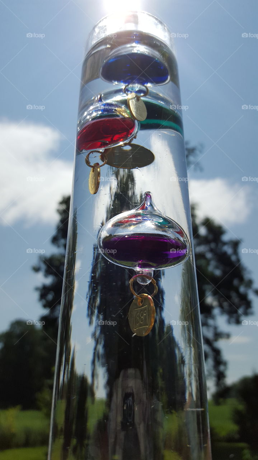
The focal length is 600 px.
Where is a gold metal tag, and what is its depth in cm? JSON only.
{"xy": [129, 156], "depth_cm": 21.0}
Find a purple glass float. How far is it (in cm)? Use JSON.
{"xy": [144, 239], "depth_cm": 17.1}
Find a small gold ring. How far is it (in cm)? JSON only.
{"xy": [148, 278], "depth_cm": 18.2}
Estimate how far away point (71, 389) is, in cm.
18.9
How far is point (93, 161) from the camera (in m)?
0.212
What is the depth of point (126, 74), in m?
0.210
